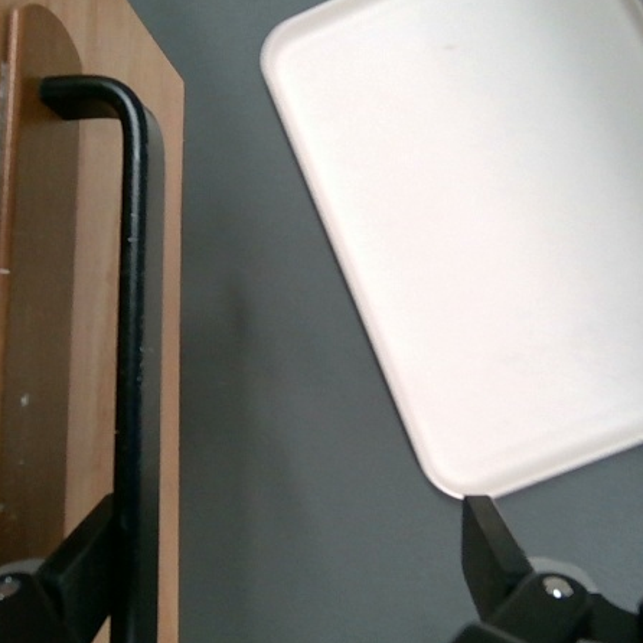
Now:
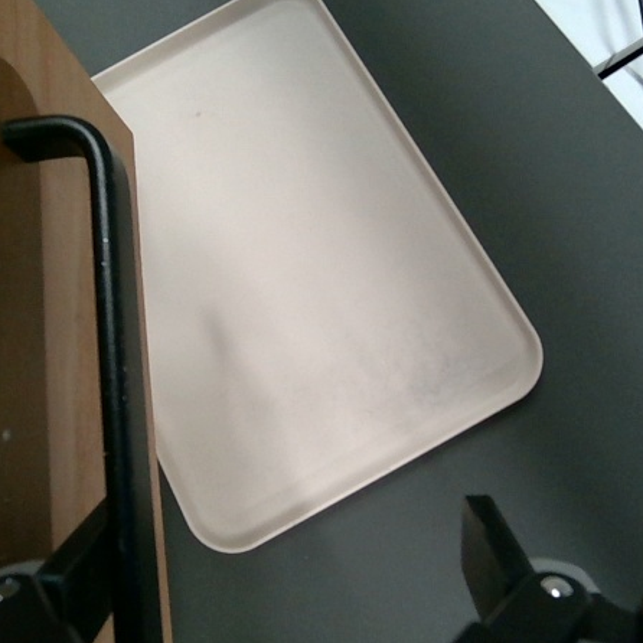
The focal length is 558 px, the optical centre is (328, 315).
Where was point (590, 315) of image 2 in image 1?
out of view
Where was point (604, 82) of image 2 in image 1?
out of view
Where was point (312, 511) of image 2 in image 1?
[549, 469]
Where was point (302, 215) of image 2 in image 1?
[559, 168]
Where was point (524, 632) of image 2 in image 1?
on the gripper
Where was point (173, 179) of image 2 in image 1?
[421, 116]
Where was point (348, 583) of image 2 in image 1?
[577, 544]
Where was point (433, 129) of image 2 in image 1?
out of view
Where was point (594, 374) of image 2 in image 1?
out of view
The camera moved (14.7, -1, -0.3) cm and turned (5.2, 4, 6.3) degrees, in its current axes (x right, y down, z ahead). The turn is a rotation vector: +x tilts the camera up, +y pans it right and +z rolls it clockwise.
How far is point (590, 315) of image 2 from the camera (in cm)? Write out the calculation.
In image 1: out of view, so can't triangulate
Depth ≈ 39.1 cm
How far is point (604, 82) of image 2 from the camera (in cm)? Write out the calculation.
In image 1: out of view, so can't triangulate
Depth ≈ 42.5 cm
